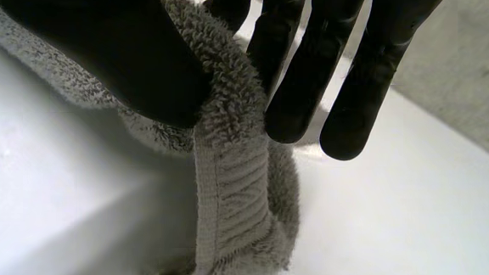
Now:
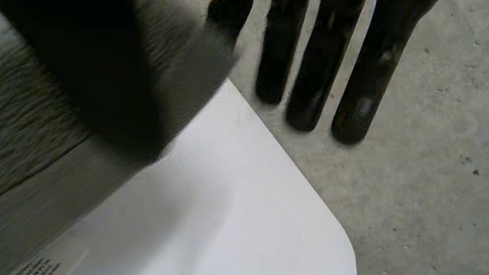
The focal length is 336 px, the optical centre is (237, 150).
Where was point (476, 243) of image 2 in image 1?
out of view
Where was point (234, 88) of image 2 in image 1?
[402, 96]
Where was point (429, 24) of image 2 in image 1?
out of view
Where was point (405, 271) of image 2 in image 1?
out of view
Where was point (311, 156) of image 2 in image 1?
out of view
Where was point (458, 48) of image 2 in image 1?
out of view
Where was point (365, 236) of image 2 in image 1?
out of view
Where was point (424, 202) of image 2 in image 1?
out of view
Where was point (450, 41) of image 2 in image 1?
out of view
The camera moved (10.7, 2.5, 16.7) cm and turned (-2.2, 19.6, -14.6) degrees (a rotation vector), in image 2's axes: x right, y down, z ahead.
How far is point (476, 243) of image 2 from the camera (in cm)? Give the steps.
Match in image 1: out of view, so can't triangulate
Depth ≈ 50.7 cm
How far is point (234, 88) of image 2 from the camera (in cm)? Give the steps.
Match in image 1: (402, 96)
Lens distortion: small
Corrected for the turn = (402, 96) rotated by (2.2, -19.6, 14.6) degrees = (286, 114)
Shift in x = 286 − 234 = 52 px
Pixels from centre = 286 − 237 = 49 px
Depth = (focal length × move right − pixels from centre × move ahead) ÷ shift = (336 × 10.7 − 49 × 16.7) ÷ 52 = (3595.2 − 818.3) ÷ 52 = 2776.9 ÷ 52 = 53.4 cm
